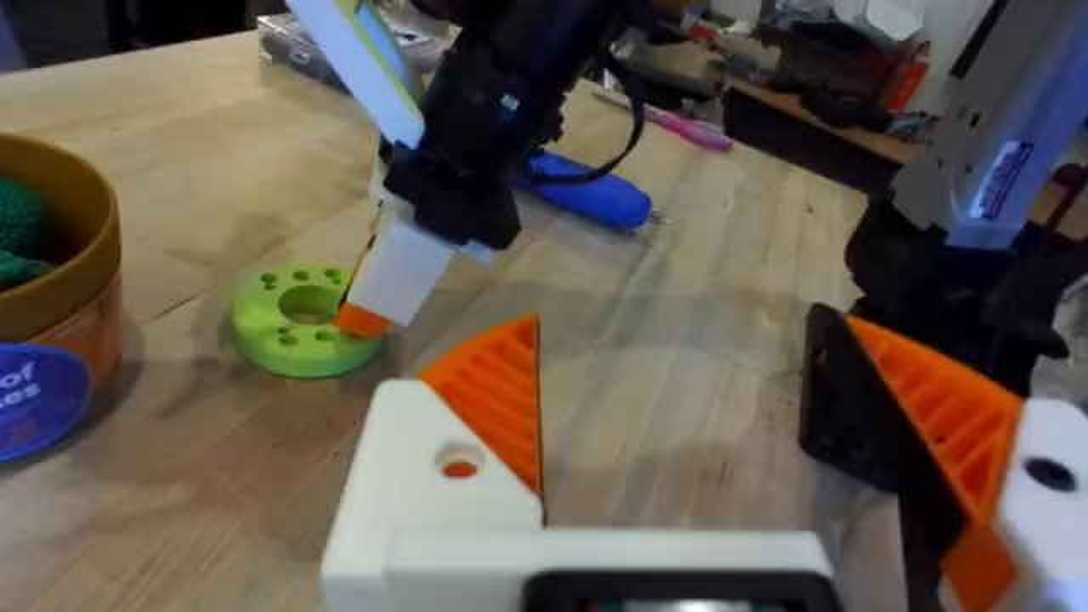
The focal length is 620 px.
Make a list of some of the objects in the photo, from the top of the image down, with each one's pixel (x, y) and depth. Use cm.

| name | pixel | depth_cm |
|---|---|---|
| pink pen | [699, 133] | 85.6 |
| blue screwdriver | [611, 201] | 57.1 |
| brown plant pot | [75, 308] | 24.9 |
| green plastic ring | [283, 317] | 36.1 |

